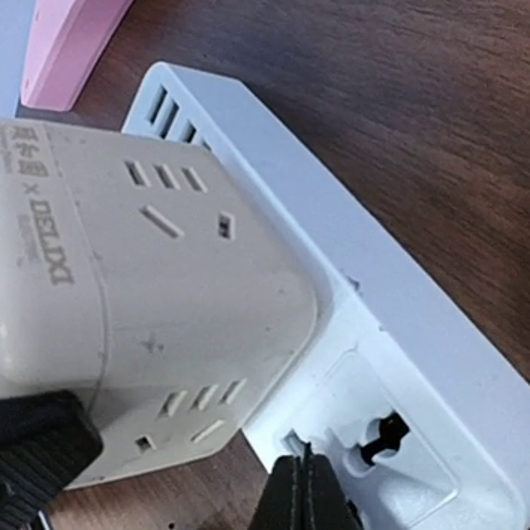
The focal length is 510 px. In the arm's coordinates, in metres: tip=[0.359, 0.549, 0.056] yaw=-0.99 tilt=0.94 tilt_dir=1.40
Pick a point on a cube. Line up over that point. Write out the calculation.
Cube: pixel (107, 285)
Spot straight below the gripper: (400, 438)
Error right in the image ≈ 0.004 m
Error up in the image ≈ 0.038 m
Image right, in the arm's axes = (cos(yaw), sin(yaw)) = (cos(-0.99), sin(-0.99)) = (0.549, -0.836)
Image up, in the arm's axes = (-sin(yaw), cos(yaw)) = (0.836, 0.549)
Move = error right × image right + error up × image up = 0.004 × (0.549, -0.836) + 0.038 × (0.836, 0.549) = (0.034, 0.018) m
Target = tip + move = (0.359, 0.549) + (0.034, 0.018) = (0.393, 0.567) m
Distance to move = √(0.034² + 0.018²) = 0.038 m
Lined up already (within 0.02 m)? 0.038 ≥ 0.02, so no
